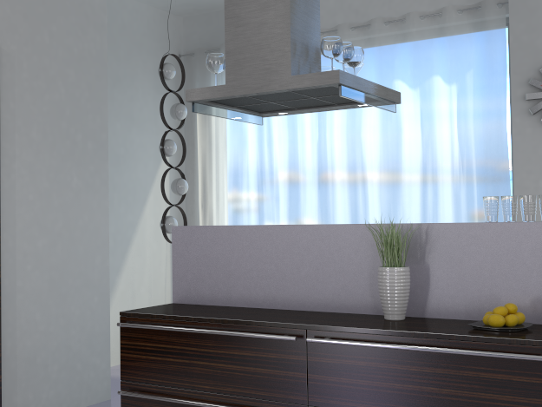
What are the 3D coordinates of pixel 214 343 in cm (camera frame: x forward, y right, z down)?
(373, -27, 68)

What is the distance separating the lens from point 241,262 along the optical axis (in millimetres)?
4215

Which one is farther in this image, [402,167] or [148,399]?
[402,167]

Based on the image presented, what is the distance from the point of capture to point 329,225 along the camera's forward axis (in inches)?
156

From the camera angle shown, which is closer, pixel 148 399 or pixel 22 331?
pixel 148 399

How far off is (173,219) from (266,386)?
3314mm

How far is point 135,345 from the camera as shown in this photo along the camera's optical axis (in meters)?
3.97

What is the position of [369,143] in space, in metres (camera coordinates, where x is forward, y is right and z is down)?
(7.02, 0.89, -0.54)

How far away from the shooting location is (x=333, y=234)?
395 centimetres

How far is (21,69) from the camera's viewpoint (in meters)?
5.02

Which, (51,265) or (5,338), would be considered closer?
(5,338)

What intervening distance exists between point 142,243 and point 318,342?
14.1ft

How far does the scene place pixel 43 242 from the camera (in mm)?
5163

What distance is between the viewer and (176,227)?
4.43 meters

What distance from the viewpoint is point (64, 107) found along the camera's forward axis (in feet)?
17.6

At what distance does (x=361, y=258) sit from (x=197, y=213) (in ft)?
13.9

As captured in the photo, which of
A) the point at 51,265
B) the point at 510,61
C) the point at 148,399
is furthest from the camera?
the point at 510,61

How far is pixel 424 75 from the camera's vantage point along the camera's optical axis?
678cm

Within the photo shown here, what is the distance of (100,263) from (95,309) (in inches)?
13.4

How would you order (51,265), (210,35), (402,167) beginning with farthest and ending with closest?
1. (210,35)
2. (402,167)
3. (51,265)

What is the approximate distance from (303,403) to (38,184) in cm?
259

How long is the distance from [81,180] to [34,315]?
104 centimetres

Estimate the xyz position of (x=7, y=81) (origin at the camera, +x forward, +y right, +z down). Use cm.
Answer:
(491, -172, -80)
